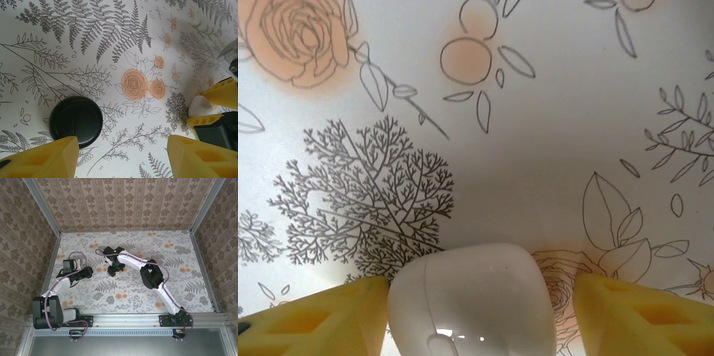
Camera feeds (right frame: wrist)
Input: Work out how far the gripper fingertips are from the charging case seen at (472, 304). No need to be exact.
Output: The distance separating the charging case seen at (472, 304) from the fingertips is 2 centimeters.
